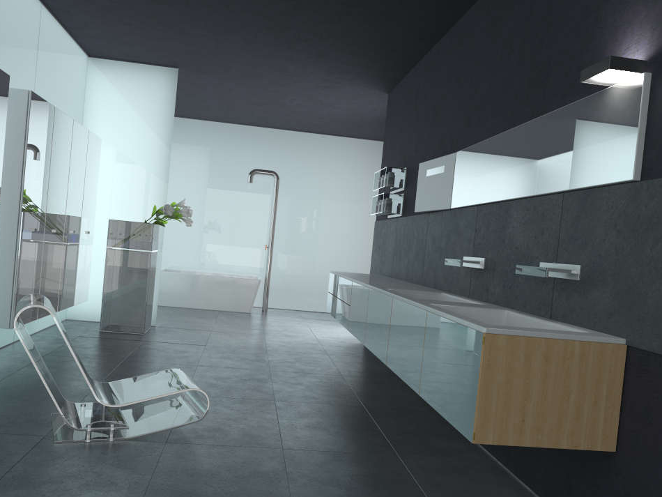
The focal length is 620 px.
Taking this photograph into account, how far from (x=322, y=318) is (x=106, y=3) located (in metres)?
7.04

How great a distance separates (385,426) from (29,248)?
381cm

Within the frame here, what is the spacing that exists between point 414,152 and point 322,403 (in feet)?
11.3

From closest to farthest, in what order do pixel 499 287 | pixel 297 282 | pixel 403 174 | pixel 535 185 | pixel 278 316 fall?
pixel 535 185 → pixel 499 287 → pixel 403 174 → pixel 278 316 → pixel 297 282

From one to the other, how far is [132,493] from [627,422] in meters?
2.53

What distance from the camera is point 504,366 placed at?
9.64ft

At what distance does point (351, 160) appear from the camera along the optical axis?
43.4 ft

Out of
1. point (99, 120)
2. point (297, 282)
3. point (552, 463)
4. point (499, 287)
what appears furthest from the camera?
point (297, 282)

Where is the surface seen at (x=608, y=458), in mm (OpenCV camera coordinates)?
(1393, 1052, 3090)

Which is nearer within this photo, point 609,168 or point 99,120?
point 609,168

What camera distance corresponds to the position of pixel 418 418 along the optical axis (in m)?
5.30

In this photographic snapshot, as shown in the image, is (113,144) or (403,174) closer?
(403,174)

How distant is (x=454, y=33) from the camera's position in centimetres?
637

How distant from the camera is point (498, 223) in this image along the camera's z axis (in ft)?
15.5

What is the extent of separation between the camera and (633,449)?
2.91 meters

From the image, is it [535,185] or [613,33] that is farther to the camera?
[535,185]

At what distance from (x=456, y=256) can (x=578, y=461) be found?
8.22 feet

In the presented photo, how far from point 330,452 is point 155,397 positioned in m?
1.24

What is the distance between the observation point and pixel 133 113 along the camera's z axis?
8.92 metres

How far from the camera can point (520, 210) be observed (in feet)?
14.3

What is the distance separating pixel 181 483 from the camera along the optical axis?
134 inches

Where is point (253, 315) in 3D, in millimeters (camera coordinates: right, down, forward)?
(-1443, 1255, 11538)

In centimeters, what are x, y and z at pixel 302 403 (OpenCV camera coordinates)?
(-26, 137, 543)
